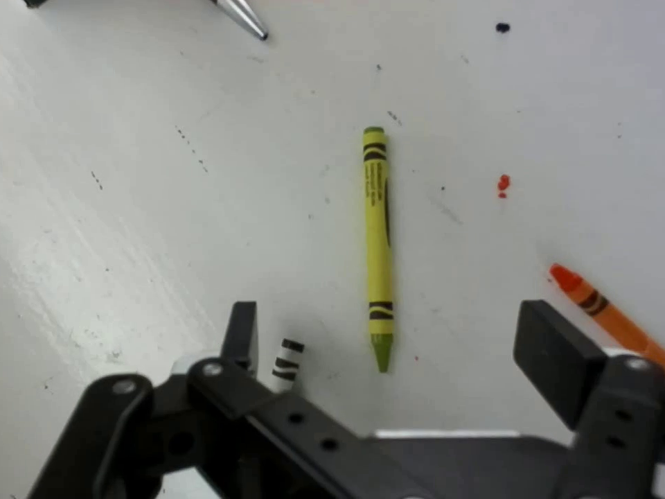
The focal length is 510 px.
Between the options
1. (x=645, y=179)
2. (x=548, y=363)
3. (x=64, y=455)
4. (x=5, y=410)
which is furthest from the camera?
(x=645, y=179)

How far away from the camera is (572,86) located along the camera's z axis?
0.21 metres

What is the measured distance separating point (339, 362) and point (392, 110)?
9.9 cm

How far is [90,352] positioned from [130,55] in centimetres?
12.0

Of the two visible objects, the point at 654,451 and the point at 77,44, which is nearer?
the point at 654,451

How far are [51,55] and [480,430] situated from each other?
22.1 centimetres

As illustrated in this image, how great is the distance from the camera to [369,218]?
188mm

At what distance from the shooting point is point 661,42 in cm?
21.0

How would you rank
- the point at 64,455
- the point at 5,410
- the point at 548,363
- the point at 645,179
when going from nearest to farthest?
the point at 64,455, the point at 548,363, the point at 5,410, the point at 645,179

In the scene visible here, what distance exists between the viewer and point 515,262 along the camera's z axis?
192mm

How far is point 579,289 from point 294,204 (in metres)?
0.11

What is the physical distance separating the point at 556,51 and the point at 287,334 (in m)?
0.15

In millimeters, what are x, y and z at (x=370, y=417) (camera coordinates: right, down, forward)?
(13, 59, 180)

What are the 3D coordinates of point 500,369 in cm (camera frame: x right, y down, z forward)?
(5.9, 4.3, 18.5)

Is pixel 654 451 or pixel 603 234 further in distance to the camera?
pixel 603 234

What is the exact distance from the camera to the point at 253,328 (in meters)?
0.14

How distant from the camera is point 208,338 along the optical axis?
7.21 inches

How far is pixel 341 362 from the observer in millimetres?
183

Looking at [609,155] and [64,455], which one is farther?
[609,155]

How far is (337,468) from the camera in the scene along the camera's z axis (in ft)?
0.26

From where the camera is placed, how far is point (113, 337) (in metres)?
0.18

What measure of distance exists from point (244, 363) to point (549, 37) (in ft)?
0.58

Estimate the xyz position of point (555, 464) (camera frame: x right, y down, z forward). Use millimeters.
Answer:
(38, 37, 91)
